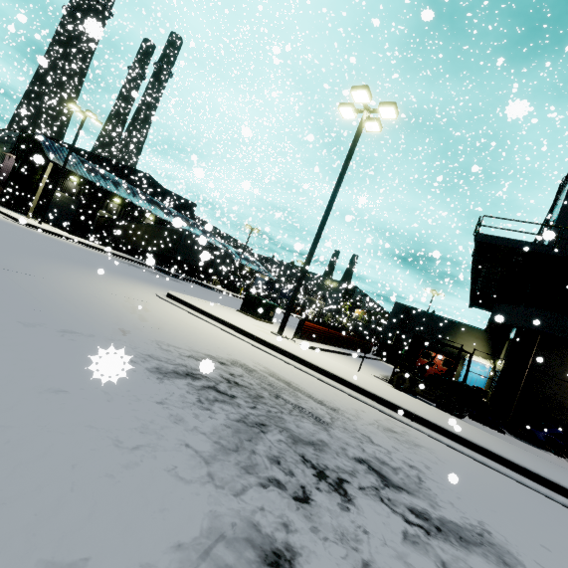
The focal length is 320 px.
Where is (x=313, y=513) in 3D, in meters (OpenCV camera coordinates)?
(0.25, 1.90, 2.57)

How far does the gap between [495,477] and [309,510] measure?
16.6 ft

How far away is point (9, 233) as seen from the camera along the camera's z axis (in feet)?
46.1

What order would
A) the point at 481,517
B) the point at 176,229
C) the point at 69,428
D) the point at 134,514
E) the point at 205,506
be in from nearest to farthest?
the point at 134,514
the point at 205,506
the point at 69,428
the point at 481,517
the point at 176,229

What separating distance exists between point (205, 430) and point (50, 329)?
9.28 ft

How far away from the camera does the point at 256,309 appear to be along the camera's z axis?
16193 millimetres

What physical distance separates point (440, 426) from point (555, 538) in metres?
3.12

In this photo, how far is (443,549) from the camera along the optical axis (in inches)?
109

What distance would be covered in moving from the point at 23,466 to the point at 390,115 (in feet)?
48.2

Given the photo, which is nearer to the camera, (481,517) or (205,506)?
(205,506)

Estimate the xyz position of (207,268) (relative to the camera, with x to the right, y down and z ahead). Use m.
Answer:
(-8.18, -1.62, 34.13)

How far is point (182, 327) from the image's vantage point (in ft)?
26.9

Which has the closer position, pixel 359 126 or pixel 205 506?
pixel 205 506

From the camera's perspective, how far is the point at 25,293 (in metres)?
5.69

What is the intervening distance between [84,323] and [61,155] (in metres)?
33.8

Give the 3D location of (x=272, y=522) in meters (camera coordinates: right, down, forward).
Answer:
(-0.09, 1.75, 2.27)

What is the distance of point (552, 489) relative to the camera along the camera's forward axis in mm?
5953

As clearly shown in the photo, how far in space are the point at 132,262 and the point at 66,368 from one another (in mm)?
26849

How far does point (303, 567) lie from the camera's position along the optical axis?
1987mm

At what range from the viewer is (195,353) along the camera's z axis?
6171 millimetres

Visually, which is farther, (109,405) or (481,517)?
(481,517)

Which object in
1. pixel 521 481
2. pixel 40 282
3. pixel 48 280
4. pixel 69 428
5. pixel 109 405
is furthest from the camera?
pixel 48 280

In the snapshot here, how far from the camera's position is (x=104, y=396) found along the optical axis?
10.4ft
